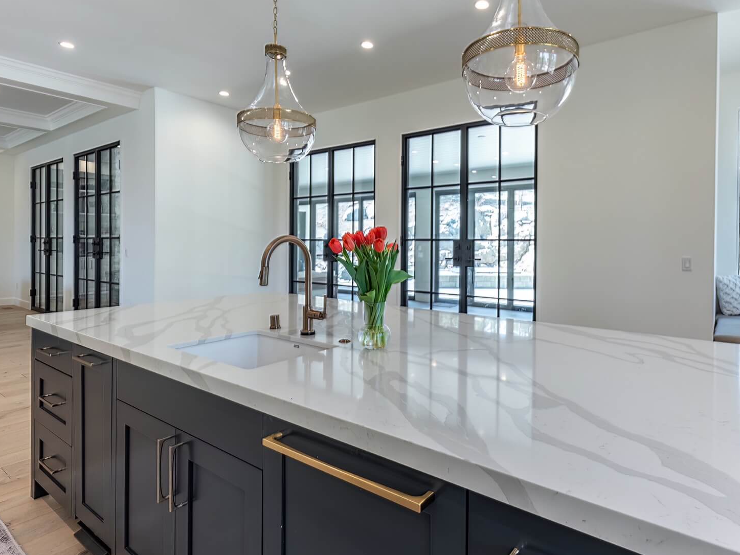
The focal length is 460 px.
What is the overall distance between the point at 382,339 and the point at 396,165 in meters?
3.77

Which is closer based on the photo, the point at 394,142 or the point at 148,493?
the point at 148,493

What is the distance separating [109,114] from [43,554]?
530 cm

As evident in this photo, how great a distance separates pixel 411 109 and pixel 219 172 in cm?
251

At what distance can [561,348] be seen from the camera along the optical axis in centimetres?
144

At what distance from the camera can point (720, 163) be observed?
438cm

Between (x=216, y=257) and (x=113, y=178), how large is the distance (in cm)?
171

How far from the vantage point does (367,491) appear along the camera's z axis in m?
0.92

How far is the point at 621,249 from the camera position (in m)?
3.46

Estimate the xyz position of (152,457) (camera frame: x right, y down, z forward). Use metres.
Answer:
(-0.63, 0.52, 1.51)

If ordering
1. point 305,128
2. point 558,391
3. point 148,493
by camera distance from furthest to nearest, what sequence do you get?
point 305,128
point 148,493
point 558,391

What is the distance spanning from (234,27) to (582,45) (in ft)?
9.19

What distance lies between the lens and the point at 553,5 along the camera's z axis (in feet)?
9.63

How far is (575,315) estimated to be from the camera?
378 cm

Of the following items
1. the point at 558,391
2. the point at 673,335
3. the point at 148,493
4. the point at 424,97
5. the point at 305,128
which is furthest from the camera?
the point at 424,97

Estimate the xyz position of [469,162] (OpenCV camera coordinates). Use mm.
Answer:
(1022, -1160, 4435)

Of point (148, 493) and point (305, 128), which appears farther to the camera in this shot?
point (305, 128)

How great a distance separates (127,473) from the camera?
165 cm

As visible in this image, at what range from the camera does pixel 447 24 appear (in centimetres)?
331

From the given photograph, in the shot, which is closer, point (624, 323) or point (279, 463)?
point (279, 463)

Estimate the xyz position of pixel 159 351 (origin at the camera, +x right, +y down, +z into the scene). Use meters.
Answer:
(-0.61, 0.21, 1.47)

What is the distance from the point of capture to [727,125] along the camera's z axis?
4271mm

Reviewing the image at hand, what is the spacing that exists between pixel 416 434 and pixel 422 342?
0.73 meters
